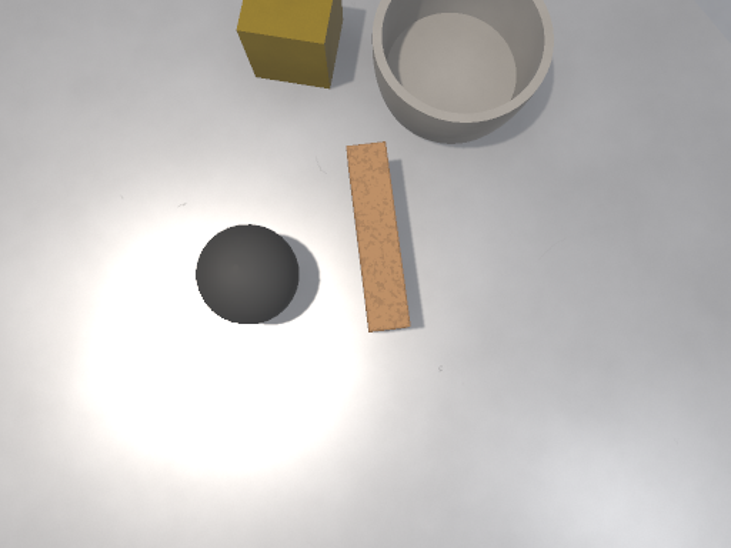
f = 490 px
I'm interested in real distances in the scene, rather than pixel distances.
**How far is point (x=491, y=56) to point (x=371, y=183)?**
119mm

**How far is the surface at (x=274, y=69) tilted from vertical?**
0°

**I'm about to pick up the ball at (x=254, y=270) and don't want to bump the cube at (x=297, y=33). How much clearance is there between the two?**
96mm

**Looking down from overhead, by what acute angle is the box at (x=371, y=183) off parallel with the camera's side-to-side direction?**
83°

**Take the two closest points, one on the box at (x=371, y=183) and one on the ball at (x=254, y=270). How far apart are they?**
33mm

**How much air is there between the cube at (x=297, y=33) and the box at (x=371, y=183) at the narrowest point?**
51mm

